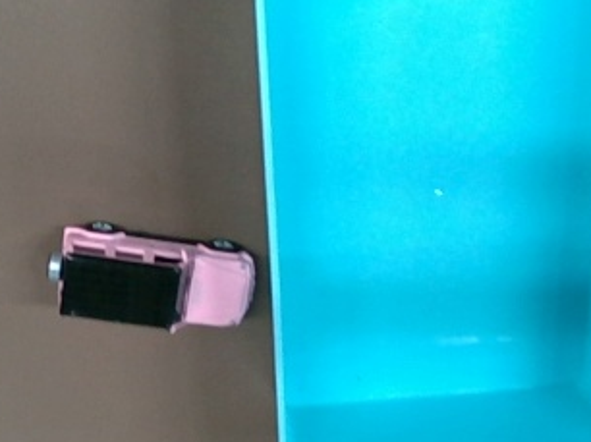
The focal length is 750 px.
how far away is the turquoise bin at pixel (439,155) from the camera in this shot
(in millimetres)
around 501 mm
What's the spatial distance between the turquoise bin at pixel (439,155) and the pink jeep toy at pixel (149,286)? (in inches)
around 8.1 in
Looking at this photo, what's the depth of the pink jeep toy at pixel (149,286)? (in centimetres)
around 45.2 cm
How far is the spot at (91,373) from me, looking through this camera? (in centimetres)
around 51.3 cm
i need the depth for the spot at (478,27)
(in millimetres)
around 480 mm
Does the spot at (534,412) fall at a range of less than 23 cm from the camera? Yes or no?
no
